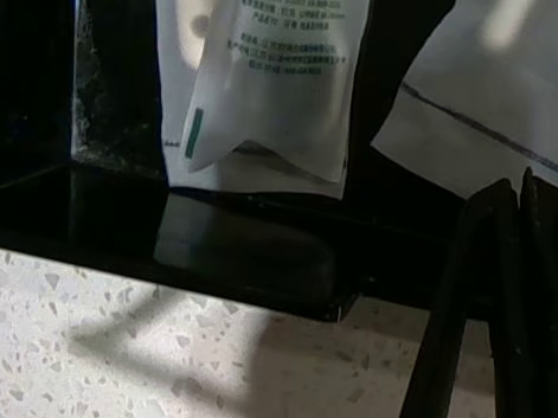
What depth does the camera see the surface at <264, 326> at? 210 millimetres
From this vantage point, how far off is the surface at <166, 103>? 177 millimetres
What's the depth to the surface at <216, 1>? 161 millimetres
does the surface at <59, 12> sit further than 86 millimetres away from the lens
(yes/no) Yes
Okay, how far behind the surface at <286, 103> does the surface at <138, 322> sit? 64 millimetres
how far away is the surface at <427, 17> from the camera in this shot 161 millimetres
